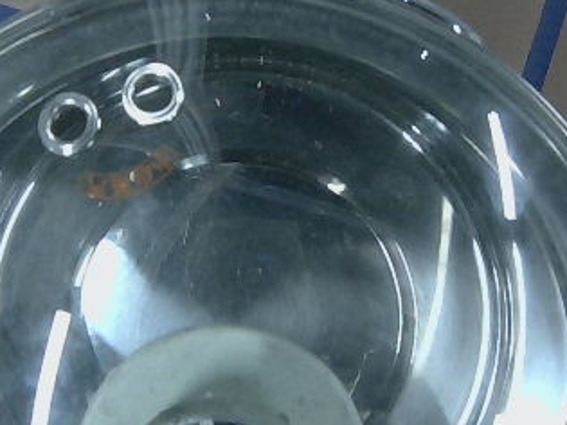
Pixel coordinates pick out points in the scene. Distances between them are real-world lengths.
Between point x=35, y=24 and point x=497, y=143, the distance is 125 millimetres.
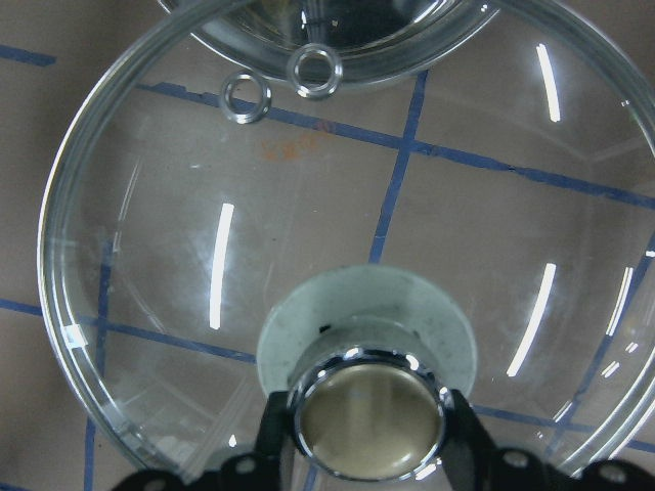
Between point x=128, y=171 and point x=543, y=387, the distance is 436 millimetres.
